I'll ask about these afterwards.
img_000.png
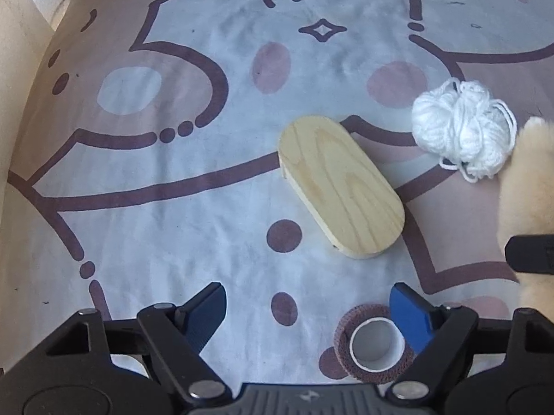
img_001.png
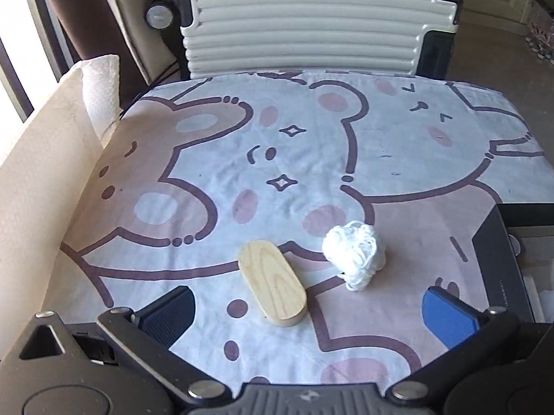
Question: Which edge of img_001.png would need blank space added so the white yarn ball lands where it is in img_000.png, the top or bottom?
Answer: bottom

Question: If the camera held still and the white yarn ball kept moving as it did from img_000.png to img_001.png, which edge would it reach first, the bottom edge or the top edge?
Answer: the bottom edge

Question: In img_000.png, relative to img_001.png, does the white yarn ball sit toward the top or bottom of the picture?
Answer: top

